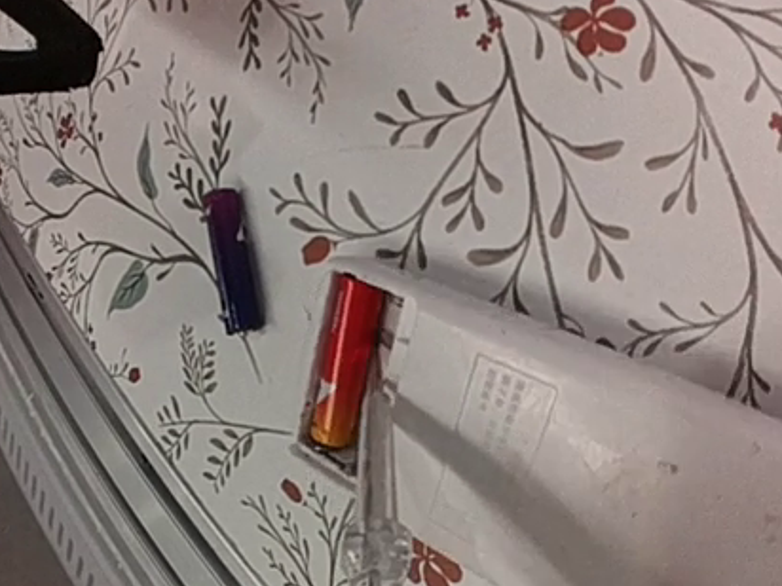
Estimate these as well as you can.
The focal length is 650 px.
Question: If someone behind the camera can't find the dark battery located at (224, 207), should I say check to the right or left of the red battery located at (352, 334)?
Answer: left

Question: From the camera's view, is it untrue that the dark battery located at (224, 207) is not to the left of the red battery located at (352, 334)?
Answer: yes

